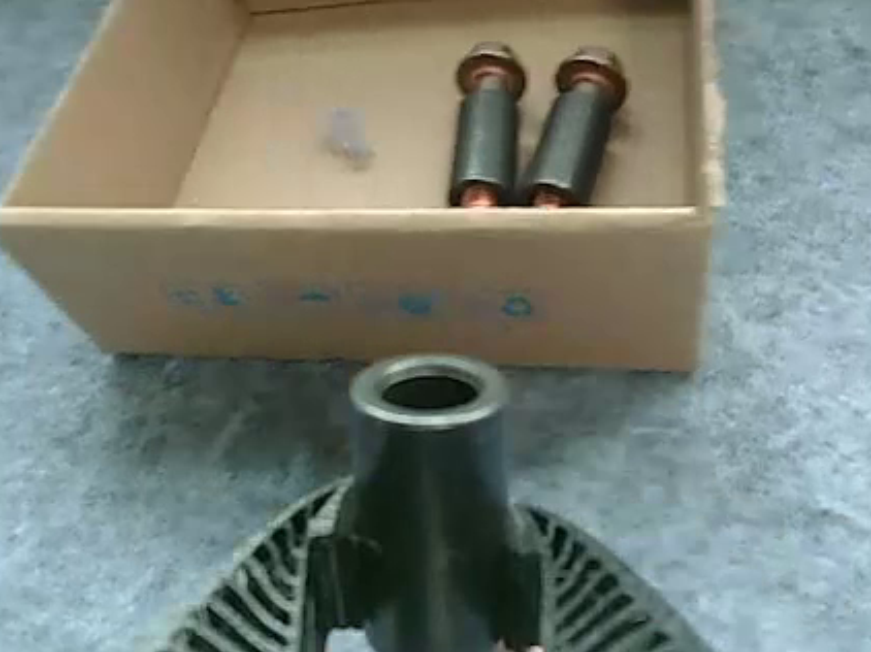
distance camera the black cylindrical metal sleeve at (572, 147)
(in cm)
about 24 centimetres
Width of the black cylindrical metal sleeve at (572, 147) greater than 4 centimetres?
nope
